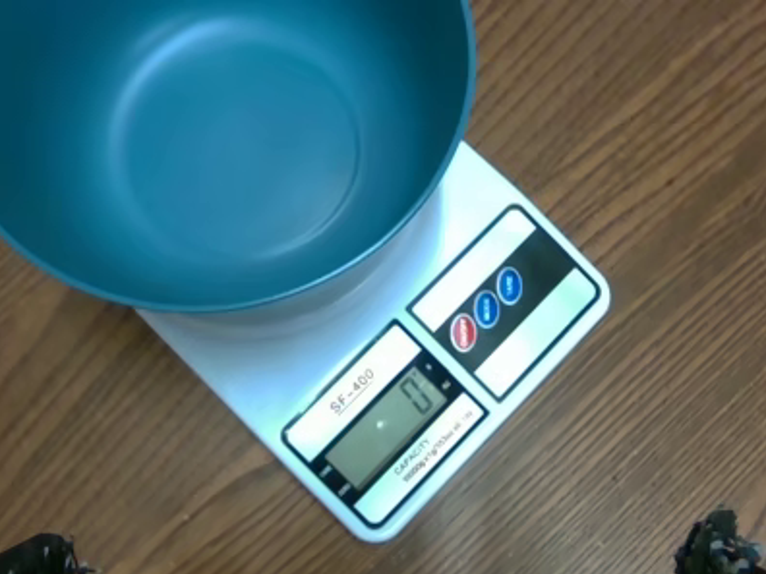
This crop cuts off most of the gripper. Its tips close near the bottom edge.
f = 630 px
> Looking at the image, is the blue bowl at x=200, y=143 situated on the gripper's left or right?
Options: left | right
left
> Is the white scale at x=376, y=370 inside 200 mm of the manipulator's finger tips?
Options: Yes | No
Yes
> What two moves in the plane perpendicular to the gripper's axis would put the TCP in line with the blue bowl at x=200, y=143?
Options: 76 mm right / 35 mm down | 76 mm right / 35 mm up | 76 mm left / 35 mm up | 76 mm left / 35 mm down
76 mm left / 35 mm up
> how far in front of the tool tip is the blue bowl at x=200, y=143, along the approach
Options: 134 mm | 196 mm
196 mm
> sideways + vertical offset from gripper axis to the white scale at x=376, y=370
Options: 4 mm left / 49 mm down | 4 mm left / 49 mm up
4 mm left / 49 mm down
